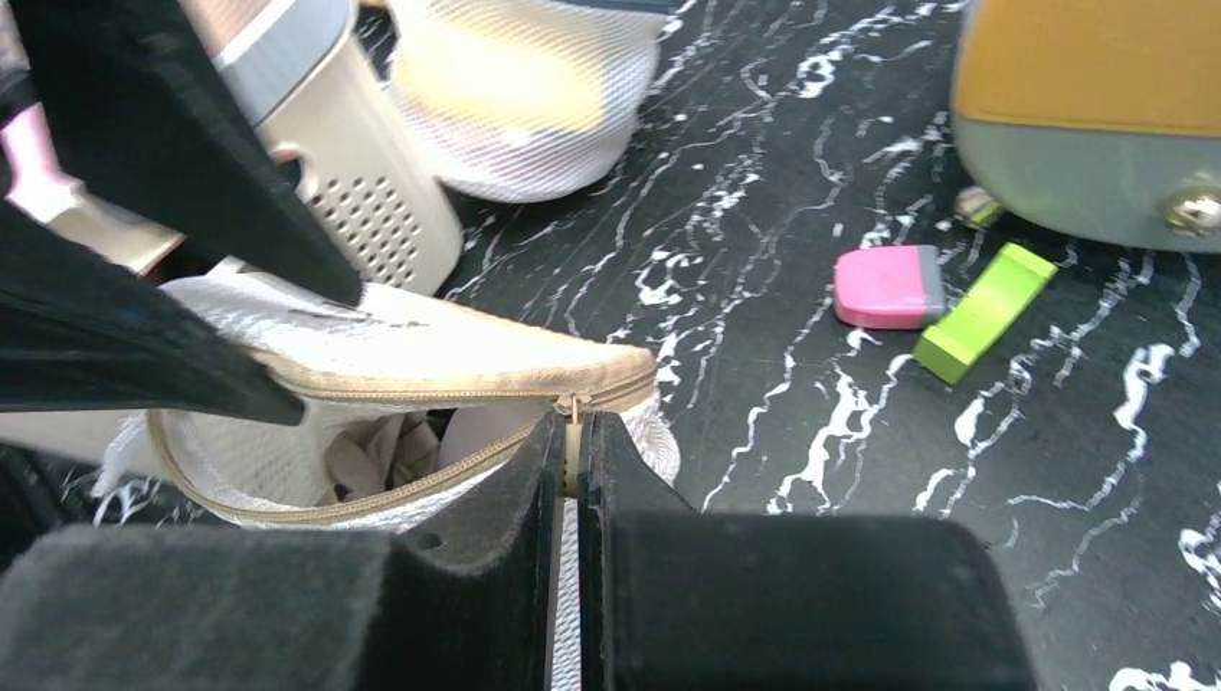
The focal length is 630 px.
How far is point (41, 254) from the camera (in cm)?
10.0
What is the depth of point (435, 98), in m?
0.369
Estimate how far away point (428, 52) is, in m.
0.363
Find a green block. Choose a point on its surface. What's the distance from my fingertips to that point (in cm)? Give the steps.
Where the fingertips would meet: pixel (576, 424), depth ≈ 14.9 cm
Green block: pixel (988, 311), depth ≈ 32.4 cm
Forward = object depth - fingertip depth = 32.4 - 14.9 = 17.5 cm
Right of the fingertips ≈ 20.5 cm
Down from the fingertips ≈ -3.8 cm
Total distance = sqrt(forward^2 + right^2 + down^2) = sqrt(17.5^2 + 20.5^2 + (-3.8)^2) = 27.2 cm
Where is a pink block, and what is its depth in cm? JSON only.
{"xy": [889, 285], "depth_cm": 32.9}
